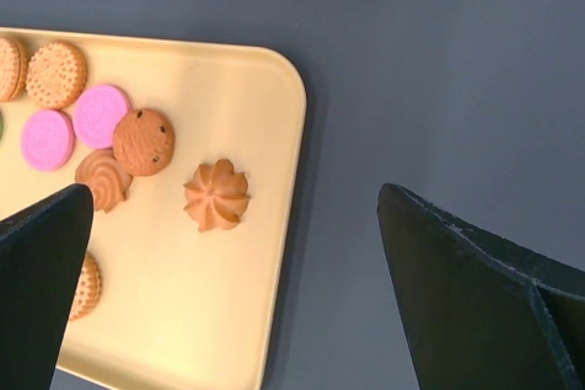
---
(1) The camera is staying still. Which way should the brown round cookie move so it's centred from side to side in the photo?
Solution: right
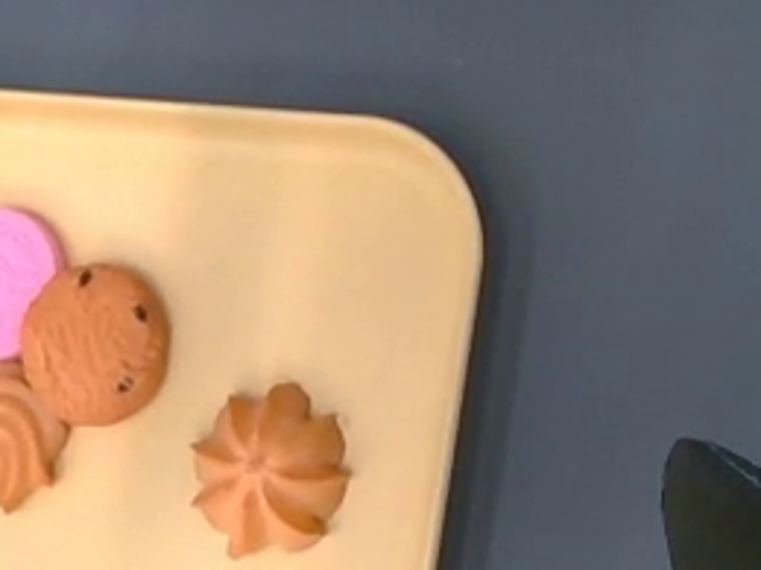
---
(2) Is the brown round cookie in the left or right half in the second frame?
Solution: left
